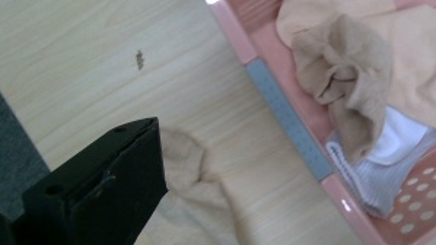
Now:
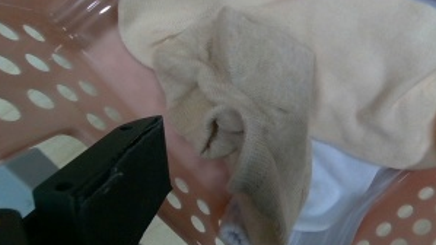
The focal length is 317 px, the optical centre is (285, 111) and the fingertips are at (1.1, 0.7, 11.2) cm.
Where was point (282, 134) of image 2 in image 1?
[375, 84]
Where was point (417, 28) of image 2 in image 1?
out of view
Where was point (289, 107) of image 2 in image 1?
[380, 68]
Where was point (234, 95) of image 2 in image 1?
[347, 60]
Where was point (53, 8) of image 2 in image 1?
[242, 6]
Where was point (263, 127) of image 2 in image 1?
[365, 78]
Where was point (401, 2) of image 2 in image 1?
out of view
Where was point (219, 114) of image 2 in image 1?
[338, 69]
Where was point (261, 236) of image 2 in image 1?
[357, 142]
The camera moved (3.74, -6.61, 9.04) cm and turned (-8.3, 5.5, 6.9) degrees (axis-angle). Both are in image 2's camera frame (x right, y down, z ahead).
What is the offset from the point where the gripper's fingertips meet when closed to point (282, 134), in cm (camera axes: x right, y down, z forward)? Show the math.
Same point in image 1: (375, 84)
Lens distortion: small
With the camera's turn undone = (375, 84) rotated by (8.3, -5.5, -6.9) degrees = (338, 29)
Disparity in y = 29 - 134 = -105 px
Pixels from centre = 29 - 111 = -82 px
Depth = (focal length × move down - pixels from centre × move ahead) / disparity = (317 × (-6.61) - (-82) × 9.04) / (-105) = (-2095.37 - (-741.28)) / (-105) = -1354.09 / (-105) = 12.9 cm
Right of the camera = (x - centre x) × depth / focal length = (282 - 285) × 12.9 / 317 = -0.1 cm
Down from the camera = (y - centre y) × depth / focal length = (134 - 111) × 12.9 / 317 = 0.9 cm
From the fingertips = (right, down, depth) - fingertips = (-0.1, 0.9, 12.9) - (1.1, 0.7, 11.2) = (-1.2, 0.2, 1.7) cm
Would the fingertips close on that exact spot? no
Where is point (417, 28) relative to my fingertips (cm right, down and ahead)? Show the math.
Same point in image 1: out of view, so can't triangulate
Depth by eye ≈ 14.9 cm
Right of the camera = (x - centre x) × depth / focal length = (417 - 285) × 14.9 / 317 = 6.2 cm
Down from the camera = (y - centre y) × depth / focal length = (28 - 111) × 14.9 / 317 = -3.9 cm
From the fingertips = (right, down, depth) - fingertips = (6.2, -3.9, 14.9) - (1.1, 0.7, 11.2) = (5.1, -4.6, 3.7) cm
Would the fingertips close on that exact spot? no
